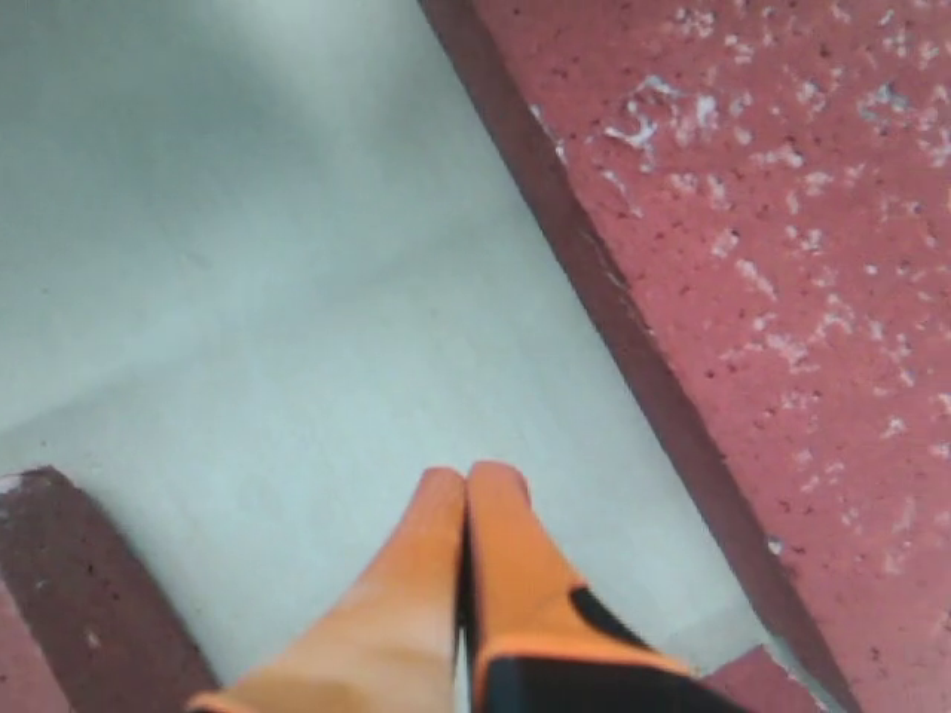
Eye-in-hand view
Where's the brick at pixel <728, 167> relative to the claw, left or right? right
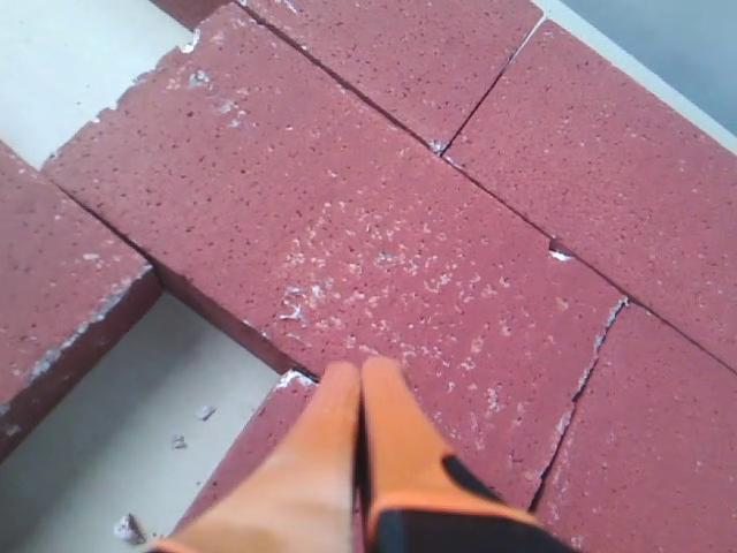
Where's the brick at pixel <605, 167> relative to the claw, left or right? right
